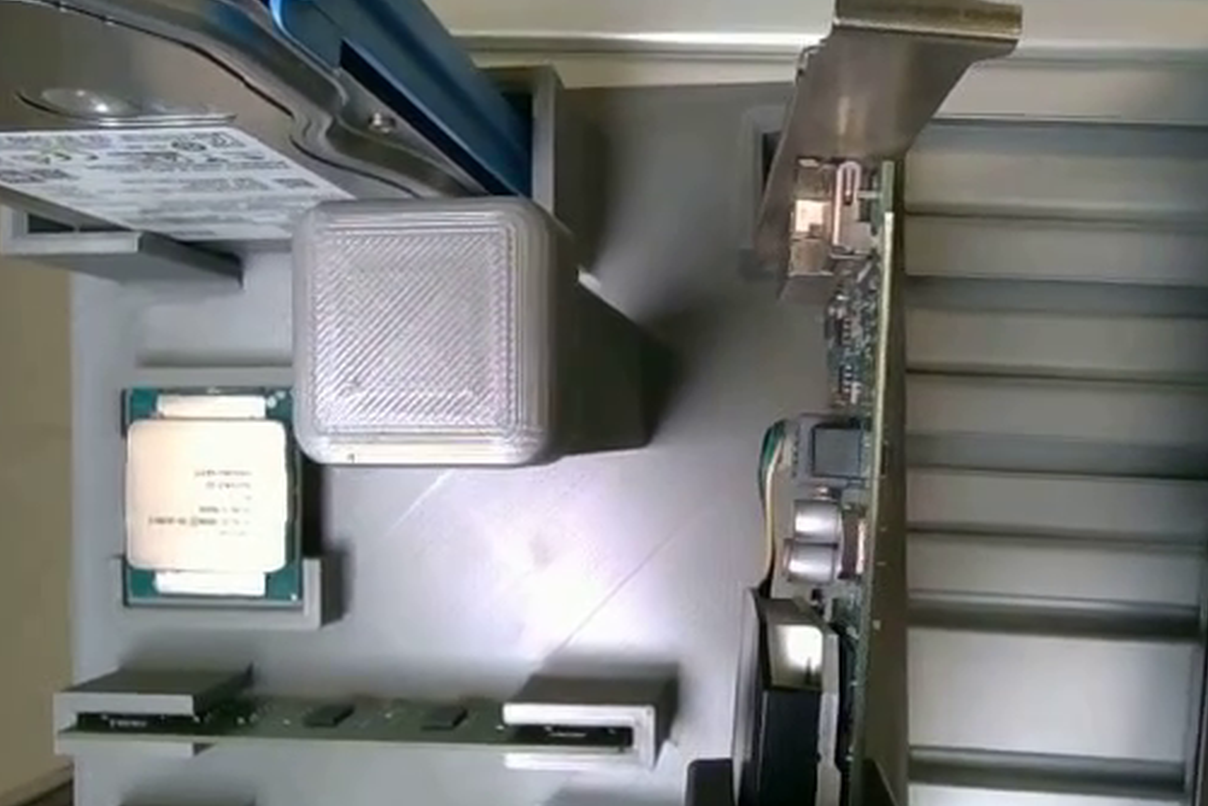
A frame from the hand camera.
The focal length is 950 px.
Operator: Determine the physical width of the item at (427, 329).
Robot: 3 cm
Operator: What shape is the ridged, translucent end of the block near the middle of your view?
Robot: Square with rounded corners
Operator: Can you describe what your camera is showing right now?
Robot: I see computer parts, including a processor, a memory stick, a hard drive and an upright circuit board with a metal bracket, held around a grey surface, with a block that has a clear ridged end in the middle.
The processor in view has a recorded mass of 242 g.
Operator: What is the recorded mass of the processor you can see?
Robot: 242 g
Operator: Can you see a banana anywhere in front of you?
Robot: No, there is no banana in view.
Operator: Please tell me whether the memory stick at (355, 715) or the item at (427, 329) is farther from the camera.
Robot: the memory stick
